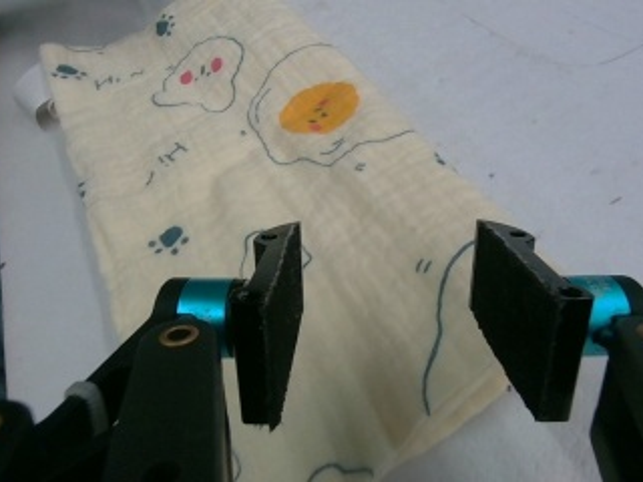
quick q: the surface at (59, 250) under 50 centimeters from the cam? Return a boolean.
true
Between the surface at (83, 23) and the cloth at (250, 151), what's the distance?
about 222 millimeters
